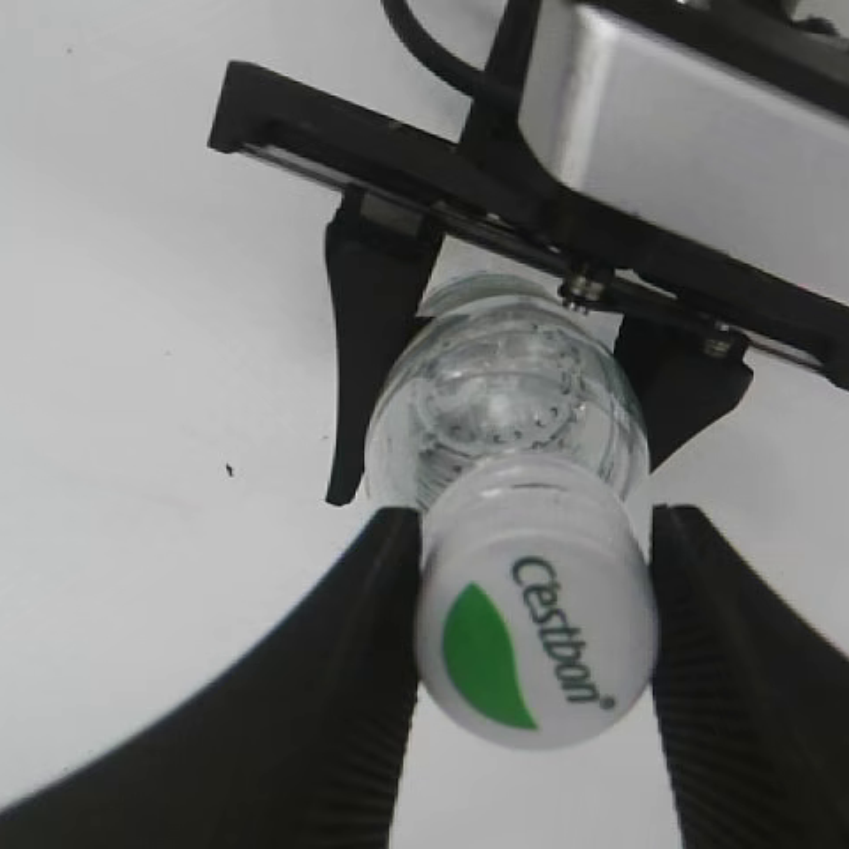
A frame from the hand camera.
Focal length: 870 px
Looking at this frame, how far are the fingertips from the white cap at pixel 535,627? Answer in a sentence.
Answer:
Distance from the claw tips to the white cap at pixel 535,627 is estimated at 15 millimetres.
